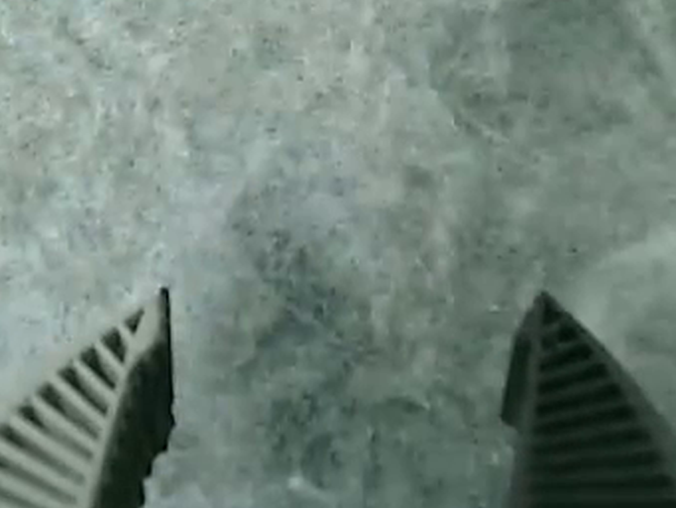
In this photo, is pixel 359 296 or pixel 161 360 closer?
pixel 161 360

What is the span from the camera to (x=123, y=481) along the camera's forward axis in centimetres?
10.4

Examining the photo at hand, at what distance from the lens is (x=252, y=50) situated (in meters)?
0.159

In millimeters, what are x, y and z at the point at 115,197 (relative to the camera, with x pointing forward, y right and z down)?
(156, -39, -10)

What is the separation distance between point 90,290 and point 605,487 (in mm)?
95

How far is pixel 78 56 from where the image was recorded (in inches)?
6.30

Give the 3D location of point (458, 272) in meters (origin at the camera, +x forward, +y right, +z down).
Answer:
(0.152, 0.020, 0.003)

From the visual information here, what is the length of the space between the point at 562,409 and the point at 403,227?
0.180ft

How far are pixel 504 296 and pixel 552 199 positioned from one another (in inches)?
0.72

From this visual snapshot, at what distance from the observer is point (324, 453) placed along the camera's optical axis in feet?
0.487

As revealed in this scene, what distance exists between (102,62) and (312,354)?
6.5 centimetres

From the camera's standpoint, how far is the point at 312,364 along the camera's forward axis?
0.150 metres

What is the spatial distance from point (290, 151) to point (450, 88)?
1.18 inches

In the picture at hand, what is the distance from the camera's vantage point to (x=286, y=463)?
0.148m

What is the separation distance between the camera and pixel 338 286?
152 mm

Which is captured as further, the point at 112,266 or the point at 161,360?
the point at 112,266

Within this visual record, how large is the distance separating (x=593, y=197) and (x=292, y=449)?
0.065 metres

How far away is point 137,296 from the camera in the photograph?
15.3 centimetres

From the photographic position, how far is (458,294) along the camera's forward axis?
0.496ft

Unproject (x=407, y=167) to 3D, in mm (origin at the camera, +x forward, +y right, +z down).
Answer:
(154, 12, -15)
